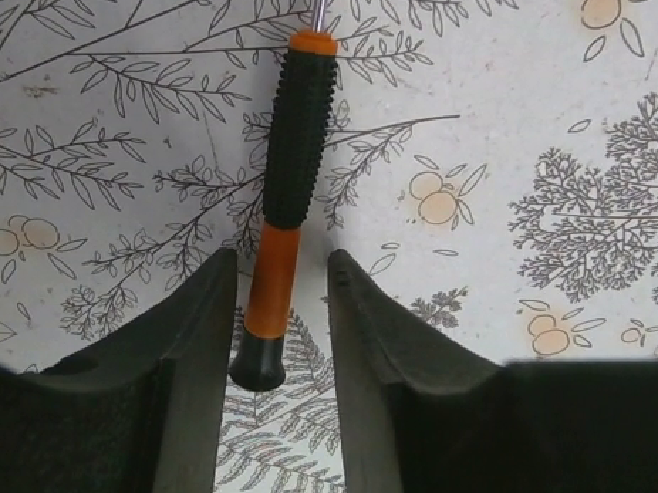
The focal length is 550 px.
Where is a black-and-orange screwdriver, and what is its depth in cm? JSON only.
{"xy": [304, 95], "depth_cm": 12.2}
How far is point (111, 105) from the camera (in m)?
0.133
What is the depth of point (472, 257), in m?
0.153
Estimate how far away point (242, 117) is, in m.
0.135
